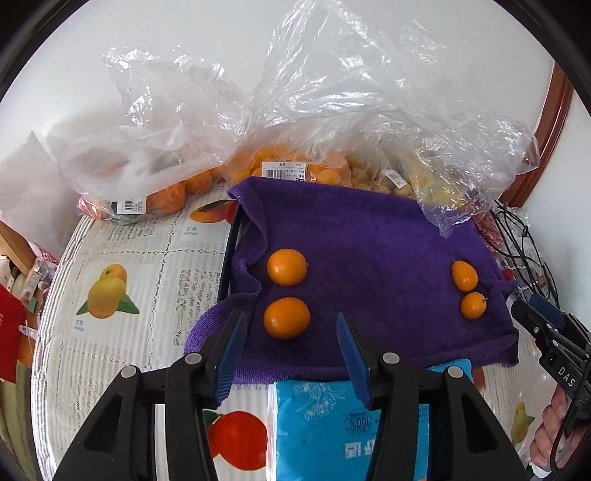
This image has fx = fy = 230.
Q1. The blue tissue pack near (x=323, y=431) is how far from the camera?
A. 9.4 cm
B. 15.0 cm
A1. A

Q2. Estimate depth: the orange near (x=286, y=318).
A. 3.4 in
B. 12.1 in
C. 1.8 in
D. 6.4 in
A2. D

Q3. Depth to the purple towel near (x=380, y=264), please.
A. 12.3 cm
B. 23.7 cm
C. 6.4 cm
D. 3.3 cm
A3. B

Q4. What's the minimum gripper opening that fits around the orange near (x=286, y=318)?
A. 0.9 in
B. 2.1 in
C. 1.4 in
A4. C

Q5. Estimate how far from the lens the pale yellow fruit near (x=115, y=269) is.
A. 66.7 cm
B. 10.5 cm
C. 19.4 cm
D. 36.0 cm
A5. C

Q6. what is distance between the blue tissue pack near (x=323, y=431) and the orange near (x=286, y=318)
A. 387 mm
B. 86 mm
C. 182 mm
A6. B

